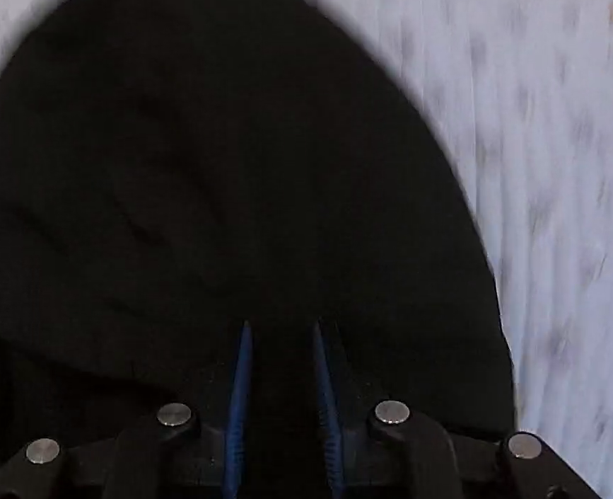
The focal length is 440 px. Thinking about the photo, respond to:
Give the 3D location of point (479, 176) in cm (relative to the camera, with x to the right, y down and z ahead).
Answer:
(7.8, -3.1, 17.9)

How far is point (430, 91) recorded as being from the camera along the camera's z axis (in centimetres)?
19.3

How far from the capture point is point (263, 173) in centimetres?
16.9

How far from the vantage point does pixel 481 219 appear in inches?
6.90

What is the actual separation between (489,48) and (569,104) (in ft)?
0.168

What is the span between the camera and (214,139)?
0.569 feet

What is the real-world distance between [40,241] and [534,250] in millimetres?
229

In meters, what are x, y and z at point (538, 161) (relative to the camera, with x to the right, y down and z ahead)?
(0.109, -0.039, 0.176)

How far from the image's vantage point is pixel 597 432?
0.478 feet

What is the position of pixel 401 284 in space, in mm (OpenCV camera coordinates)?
(34, 13, 153)

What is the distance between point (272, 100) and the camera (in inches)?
6.88

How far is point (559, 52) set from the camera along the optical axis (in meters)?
0.187

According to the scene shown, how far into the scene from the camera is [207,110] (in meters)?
0.176

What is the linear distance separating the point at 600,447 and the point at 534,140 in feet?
0.475

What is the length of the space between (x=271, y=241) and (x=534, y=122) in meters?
0.138

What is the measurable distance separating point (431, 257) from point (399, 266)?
0.013 metres

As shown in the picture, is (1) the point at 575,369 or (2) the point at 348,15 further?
(2) the point at 348,15

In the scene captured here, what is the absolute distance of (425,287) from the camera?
15.1 cm

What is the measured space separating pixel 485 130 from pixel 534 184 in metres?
0.034
